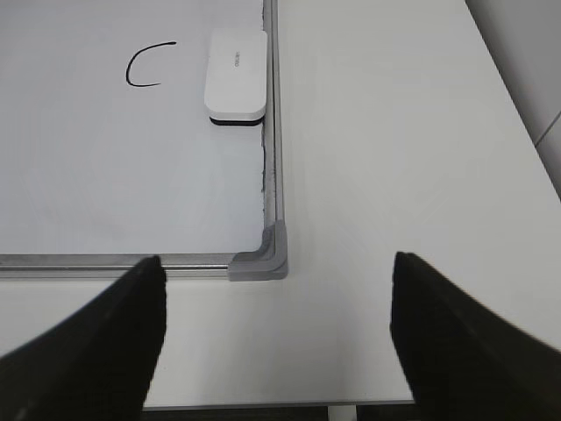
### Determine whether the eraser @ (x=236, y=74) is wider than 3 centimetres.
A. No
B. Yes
B. Yes

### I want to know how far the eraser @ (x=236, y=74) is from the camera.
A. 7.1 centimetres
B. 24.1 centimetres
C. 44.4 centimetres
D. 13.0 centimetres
C. 44.4 centimetres

